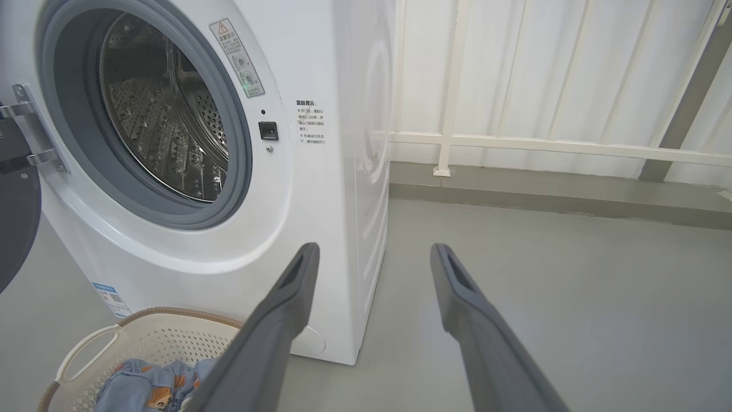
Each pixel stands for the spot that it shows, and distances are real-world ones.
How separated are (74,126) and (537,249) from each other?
1100 mm

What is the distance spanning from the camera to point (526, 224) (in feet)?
3.263

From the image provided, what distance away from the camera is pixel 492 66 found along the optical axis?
100.8 centimetres

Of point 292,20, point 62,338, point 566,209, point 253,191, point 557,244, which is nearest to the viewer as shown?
point 292,20

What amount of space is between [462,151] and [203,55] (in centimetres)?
111.2

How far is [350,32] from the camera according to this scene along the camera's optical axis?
0.297m

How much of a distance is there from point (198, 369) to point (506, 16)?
4.173 ft

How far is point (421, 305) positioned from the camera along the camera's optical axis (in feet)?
2.235

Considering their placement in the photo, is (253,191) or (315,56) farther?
(253,191)

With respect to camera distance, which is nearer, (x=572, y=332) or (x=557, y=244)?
(x=572, y=332)

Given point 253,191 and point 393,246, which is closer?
point 253,191

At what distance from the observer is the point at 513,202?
1088 millimetres

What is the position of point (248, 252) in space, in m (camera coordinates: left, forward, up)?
(0.179, 0.440, -0.073)

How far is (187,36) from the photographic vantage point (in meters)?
0.297

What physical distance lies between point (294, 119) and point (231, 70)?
91mm

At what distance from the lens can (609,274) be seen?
0.758 metres

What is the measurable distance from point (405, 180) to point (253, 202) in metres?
0.831

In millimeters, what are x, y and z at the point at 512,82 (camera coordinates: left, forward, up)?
(-533, 1006, 441)

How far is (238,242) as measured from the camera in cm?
43.8

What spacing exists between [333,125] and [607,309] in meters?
0.780

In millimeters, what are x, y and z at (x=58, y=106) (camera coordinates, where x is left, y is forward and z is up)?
(433, 380, 140)

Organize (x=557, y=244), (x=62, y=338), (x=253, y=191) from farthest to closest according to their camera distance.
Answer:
(x=557, y=244) > (x=62, y=338) > (x=253, y=191)

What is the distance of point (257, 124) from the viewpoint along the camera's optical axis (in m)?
0.336
